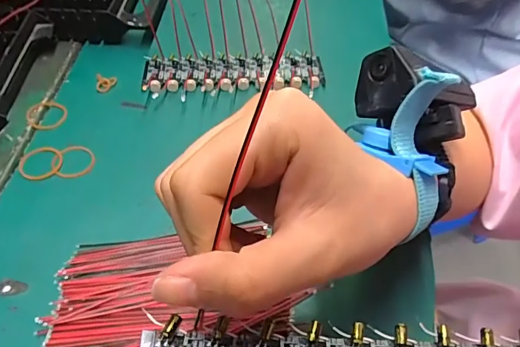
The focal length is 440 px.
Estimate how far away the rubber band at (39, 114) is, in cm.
37.0
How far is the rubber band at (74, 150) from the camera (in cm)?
33.7
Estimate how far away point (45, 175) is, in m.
0.33
